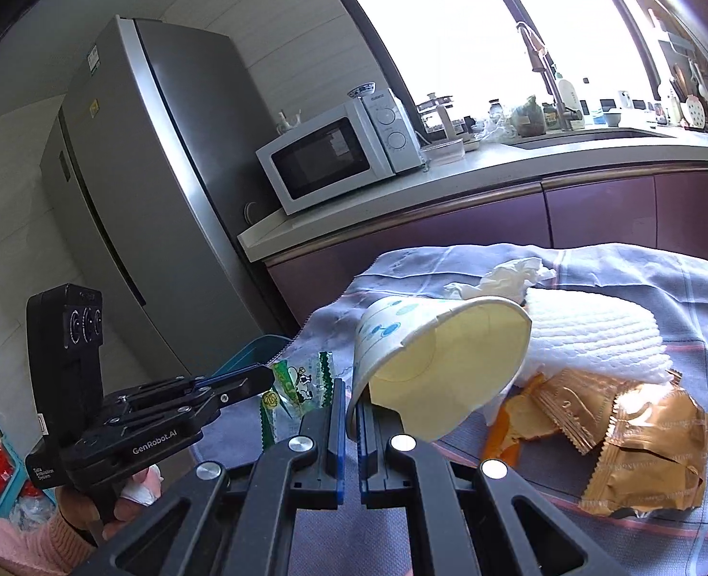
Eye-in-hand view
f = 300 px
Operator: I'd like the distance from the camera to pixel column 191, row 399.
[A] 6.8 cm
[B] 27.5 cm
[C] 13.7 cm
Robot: C
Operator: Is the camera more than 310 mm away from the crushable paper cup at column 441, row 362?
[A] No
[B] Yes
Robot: A
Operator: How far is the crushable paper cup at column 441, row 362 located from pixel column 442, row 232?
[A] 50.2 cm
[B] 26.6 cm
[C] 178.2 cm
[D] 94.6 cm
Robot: A
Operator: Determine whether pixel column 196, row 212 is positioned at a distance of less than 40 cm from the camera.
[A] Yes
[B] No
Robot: B
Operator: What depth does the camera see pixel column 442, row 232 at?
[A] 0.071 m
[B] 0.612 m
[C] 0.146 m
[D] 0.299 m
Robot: B
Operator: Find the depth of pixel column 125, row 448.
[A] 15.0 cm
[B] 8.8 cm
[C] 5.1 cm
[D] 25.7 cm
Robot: B
